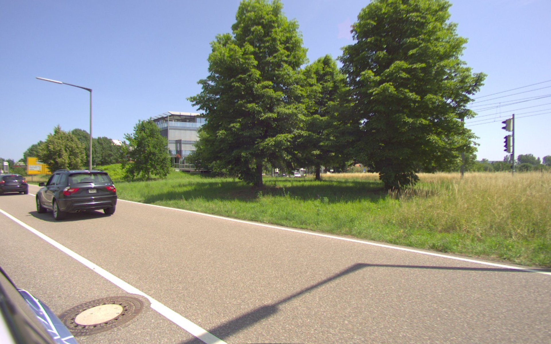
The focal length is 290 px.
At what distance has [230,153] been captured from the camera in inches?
583

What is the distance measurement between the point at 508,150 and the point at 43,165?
68.5m

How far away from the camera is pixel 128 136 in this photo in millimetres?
46431

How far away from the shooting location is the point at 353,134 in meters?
14.9

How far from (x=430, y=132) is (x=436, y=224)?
6853 millimetres

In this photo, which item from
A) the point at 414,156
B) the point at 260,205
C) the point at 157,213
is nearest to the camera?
the point at 157,213

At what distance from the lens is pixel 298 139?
15.2 m

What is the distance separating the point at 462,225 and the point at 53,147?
5982 centimetres

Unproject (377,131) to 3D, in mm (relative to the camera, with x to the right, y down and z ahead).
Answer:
(5216, -1870, 14002)

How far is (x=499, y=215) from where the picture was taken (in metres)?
6.52

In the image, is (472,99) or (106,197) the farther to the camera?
(472,99)

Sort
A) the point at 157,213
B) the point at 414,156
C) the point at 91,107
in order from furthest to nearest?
the point at 91,107 > the point at 414,156 > the point at 157,213

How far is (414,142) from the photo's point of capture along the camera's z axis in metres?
13.7

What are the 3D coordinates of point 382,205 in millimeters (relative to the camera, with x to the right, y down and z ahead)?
(4293, 1275, 11043)

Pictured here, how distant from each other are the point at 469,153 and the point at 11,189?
28321 mm

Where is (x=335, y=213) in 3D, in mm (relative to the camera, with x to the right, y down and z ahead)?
(2211, 1398, 9786)

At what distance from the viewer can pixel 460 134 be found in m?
12.8

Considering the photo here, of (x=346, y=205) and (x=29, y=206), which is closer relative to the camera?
(x=346, y=205)

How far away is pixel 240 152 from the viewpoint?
555 inches

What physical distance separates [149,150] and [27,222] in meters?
35.7

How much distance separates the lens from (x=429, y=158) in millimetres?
13740

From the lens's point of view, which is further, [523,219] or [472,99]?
[472,99]

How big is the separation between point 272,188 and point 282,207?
21.9 feet
